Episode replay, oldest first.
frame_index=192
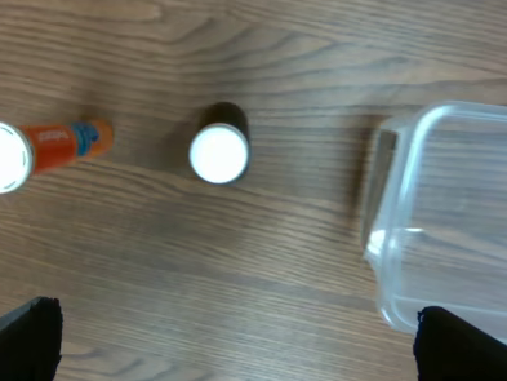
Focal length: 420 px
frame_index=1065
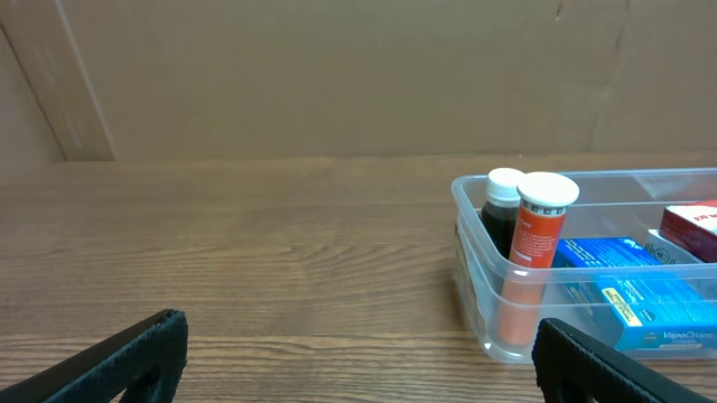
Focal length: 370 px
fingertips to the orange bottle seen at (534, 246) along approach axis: 12 cm
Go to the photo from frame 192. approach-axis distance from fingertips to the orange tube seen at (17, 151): 11 cm
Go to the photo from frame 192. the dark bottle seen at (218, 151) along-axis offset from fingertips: 12 cm
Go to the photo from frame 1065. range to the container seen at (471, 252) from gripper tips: 19 cm
